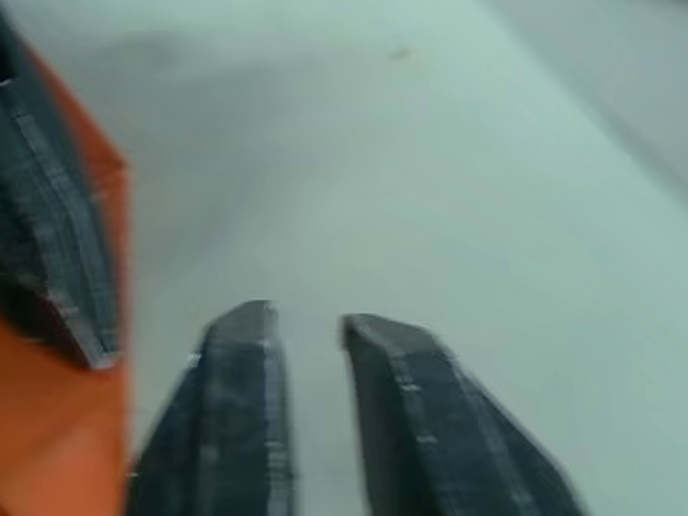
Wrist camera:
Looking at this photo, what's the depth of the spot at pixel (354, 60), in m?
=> 0.233
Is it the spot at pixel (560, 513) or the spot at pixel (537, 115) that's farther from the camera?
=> spot at pixel (537, 115)
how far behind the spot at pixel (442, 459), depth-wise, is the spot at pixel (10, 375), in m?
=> 0.058
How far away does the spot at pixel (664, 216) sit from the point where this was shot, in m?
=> 0.256
